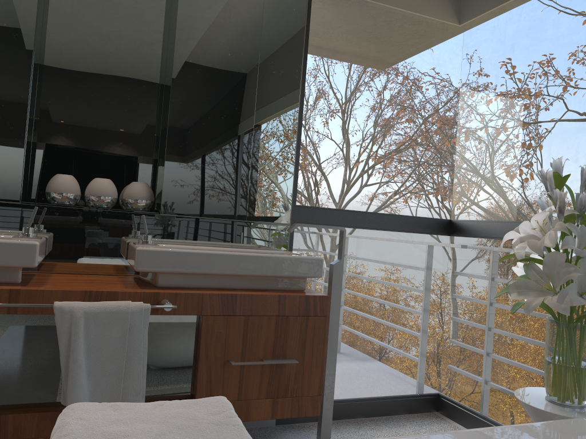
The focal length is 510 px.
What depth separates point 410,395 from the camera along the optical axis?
2769mm

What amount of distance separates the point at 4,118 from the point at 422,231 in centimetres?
207

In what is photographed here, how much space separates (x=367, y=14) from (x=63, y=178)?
732cm

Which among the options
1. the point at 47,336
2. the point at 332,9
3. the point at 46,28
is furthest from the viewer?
the point at 332,9

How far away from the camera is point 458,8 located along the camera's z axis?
9.38 ft

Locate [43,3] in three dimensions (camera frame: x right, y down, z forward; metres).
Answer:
(-1.09, -0.92, 2.21)

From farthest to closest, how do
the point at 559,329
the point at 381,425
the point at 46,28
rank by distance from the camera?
1. the point at 381,425
2. the point at 46,28
3. the point at 559,329

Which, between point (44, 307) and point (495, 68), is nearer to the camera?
point (44, 307)

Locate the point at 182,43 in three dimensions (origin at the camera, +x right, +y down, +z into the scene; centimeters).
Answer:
(-49, -76, 225)

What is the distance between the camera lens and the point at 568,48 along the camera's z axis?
14.5 feet

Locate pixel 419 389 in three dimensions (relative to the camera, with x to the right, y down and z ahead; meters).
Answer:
(1.82, 2.53, 7.33)

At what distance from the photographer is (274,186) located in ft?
8.02

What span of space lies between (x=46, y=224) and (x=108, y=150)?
0.47 metres

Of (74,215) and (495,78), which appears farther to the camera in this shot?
(495,78)

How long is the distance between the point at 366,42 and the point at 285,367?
6.99m

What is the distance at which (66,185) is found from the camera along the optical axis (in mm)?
2123

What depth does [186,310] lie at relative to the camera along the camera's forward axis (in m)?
1.82

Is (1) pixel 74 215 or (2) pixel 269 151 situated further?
(2) pixel 269 151

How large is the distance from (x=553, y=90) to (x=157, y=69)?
366cm

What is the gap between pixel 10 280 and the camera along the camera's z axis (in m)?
1.71

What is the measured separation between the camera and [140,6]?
2.41 meters

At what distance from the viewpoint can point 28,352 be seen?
5.49ft

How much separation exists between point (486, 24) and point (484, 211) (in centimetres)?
1030
